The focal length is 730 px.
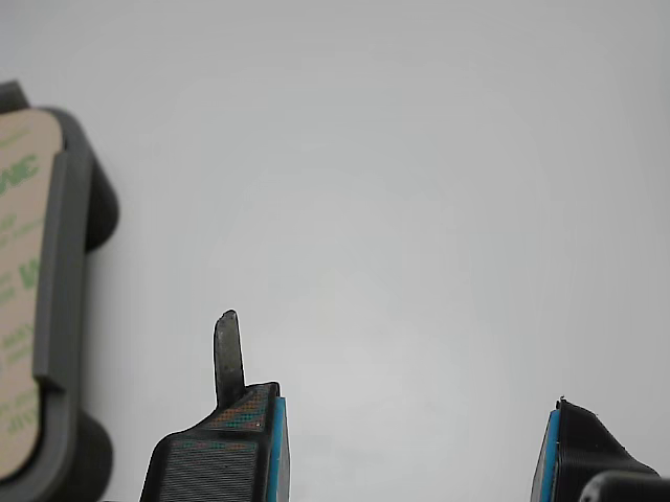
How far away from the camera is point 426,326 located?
30.4 cm

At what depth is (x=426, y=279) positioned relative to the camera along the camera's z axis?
31.2cm

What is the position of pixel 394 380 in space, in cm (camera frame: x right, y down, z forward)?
(2.0, 4.6, 29.5)

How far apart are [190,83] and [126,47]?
5.3 cm

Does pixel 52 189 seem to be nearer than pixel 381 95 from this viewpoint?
Yes

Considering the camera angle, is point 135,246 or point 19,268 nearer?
point 19,268

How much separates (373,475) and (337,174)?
13.9 centimetres

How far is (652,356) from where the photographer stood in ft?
0.961

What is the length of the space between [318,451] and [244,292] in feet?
0.252

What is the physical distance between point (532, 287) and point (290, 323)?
106 mm

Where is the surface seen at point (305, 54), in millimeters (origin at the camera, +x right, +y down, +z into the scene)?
(-22, -112, 365)

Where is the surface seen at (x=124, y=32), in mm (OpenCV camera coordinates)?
(-129, -137, 379)

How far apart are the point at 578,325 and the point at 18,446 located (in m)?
0.234

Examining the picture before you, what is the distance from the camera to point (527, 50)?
0.365 metres

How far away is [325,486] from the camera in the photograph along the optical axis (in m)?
0.278

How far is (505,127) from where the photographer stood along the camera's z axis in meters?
0.344

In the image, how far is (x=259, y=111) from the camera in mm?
351

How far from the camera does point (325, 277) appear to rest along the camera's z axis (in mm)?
314

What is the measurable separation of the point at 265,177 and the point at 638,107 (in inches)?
7.84

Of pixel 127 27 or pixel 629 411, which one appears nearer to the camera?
pixel 629 411

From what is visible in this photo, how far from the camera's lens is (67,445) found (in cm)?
23.0
